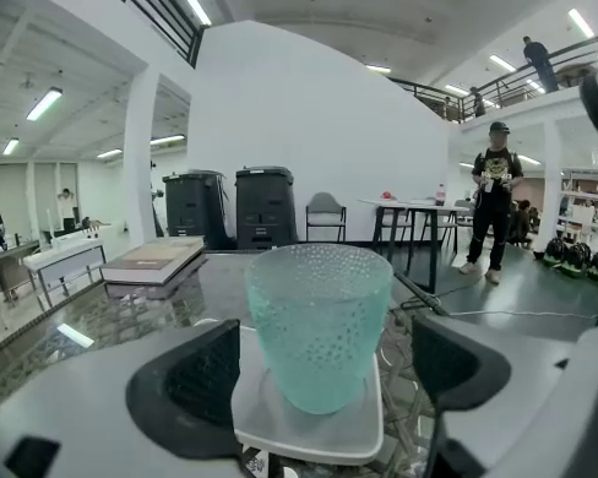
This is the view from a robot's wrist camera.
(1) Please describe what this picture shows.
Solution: A gripper with black-tipped fingers is positioned around a translucent teal cup on a pale tray atop a glass table, with a book, large black bins, furniture and several people in a spacious white-walled room behind it.
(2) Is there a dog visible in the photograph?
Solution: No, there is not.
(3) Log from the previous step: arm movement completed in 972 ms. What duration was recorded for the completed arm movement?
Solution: 972 ms.
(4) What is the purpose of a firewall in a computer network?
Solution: A firewall monitors network traffic and blocks connections that its security rules do not permit.
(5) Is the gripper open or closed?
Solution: The gripper is open.
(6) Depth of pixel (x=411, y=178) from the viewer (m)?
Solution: 2.33 m
